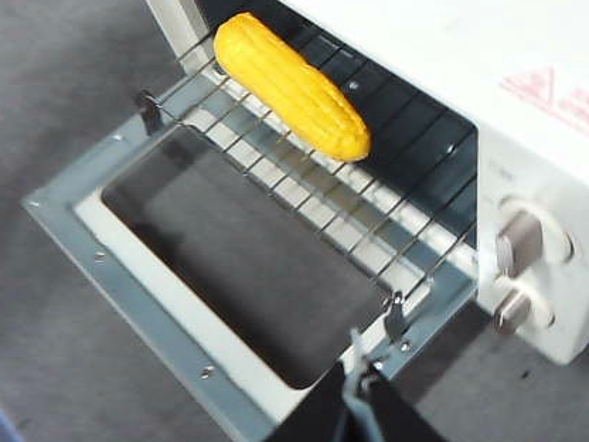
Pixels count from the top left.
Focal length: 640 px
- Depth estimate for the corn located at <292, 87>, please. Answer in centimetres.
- 38 centimeters.
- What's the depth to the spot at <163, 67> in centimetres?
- 60 centimeters.
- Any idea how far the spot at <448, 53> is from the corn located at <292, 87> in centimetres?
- 14 centimeters.
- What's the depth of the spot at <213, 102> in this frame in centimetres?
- 54 centimeters.
